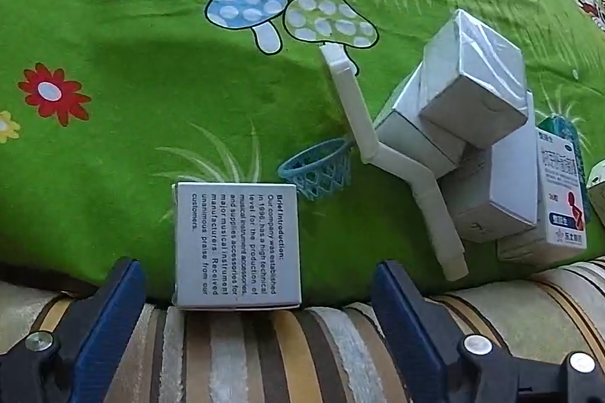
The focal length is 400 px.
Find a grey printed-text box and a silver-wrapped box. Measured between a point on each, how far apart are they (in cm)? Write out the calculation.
Grey printed-text box: at (236, 244), depth ≈ 12.3 cm
Silver-wrapped box: at (472, 84), depth ≈ 13.6 cm
Gap across the image ≈ 10.7 cm
Depth gap = 13.6 − 12.3 = 1.3 cm
Total distance = √(gap across the image² + depth gap²) = √(10.7² + 1.3²) = 10.8 cm
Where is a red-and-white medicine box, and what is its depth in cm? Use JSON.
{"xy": [561, 193], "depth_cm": 16.4}
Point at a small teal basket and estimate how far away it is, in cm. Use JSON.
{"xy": [316, 167], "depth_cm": 16.2}
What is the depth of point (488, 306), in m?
0.155
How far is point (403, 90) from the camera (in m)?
0.168
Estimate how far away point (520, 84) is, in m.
0.143
